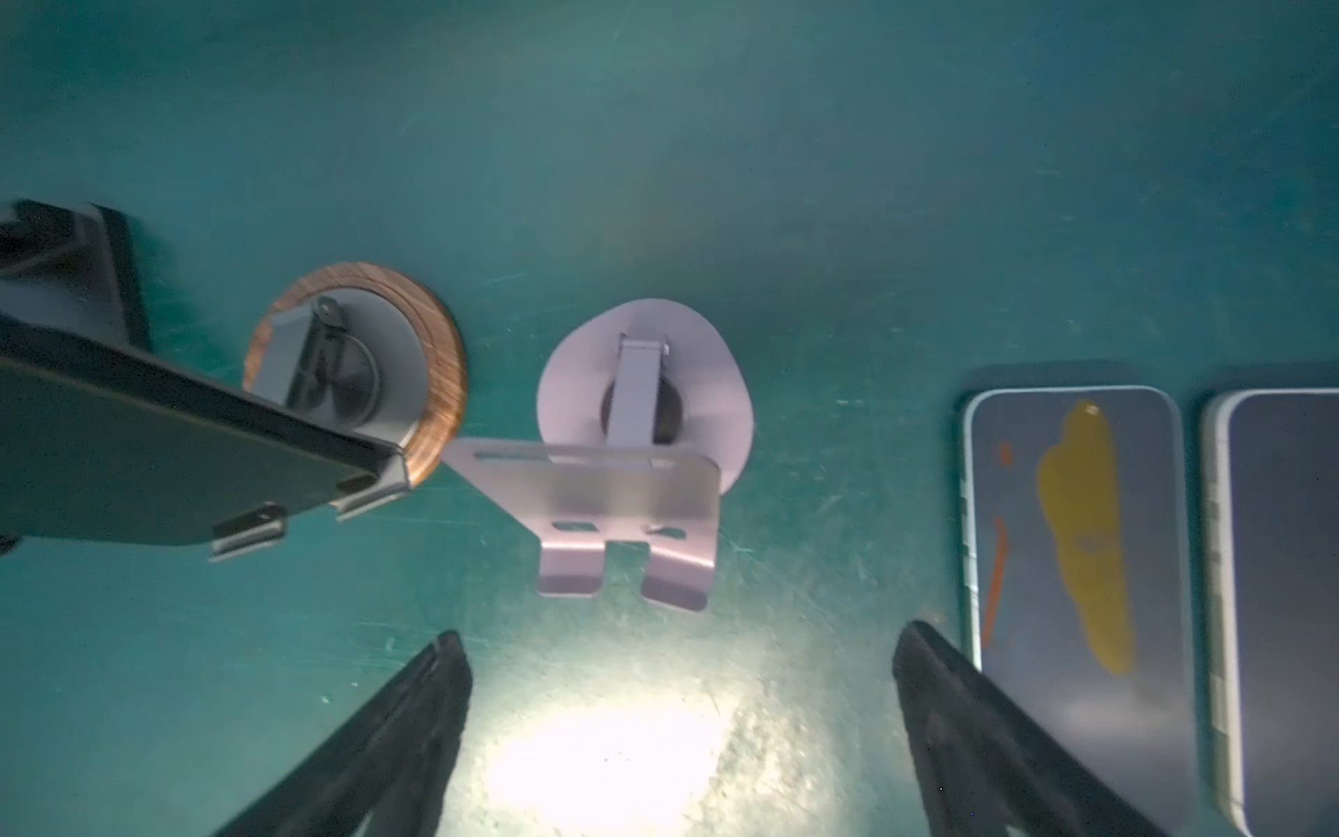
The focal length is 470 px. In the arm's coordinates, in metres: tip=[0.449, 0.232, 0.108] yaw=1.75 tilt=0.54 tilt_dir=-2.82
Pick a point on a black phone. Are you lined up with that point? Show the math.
Black phone: pixel (144, 465)
Where the gripper would land: (683, 569)
Gap right in the image ≈ -0.122 m
Gap up in the image ≈ 0.033 m
Image right, in the arm's axes = (cos(yaw), sin(yaw)) = (cos(1.75), sin(1.75)) = (-0.178, 0.984)
Image up, in the arm's axes = (-sin(yaw), cos(yaw)) = (-0.984, -0.178)
Move = gap right * image right + gap up * image up = -0.122 * (-0.178, 0.984) + 0.033 * (-0.984, -0.178) = (-0.011, -0.126) m
Target = tip + move = (0.449, 0.232) + (-0.011, -0.126) = (0.438, 0.106) m
Length of the move = sqrt((-0.011)^2 + (-0.126)^2) = 0.126 m
Lined up (within 0.02 m)? 0.126 >= 0.02, so no
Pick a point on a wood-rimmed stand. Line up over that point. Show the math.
Wood-rimmed stand: pixel (441, 392)
Where the gripper would land: (683, 569)
Gap right in the image ≈ -0.098 m
Gap up in the image ≈ 0.054 m
Image right, in the arm's axes = (cos(yaw), sin(yaw)) = (cos(1.75), sin(1.75)) = (-0.178, 0.984)
Image up, in the arm's axes = (-sin(yaw), cos(yaw)) = (-0.984, -0.178)
Move = gap right * image right + gap up * image up = -0.098 * (-0.178, 0.984) + 0.054 * (-0.984, -0.178) = (-0.036, -0.106) m
Target = tip + move = (0.449, 0.232) + (-0.036, -0.106) = (0.413, 0.126) m
Length of the move = sqrt((-0.036)^2 + (-0.106)^2) = 0.112 m
Lined up already (within 0.02 m)? 0.112 >= 0.02, so no
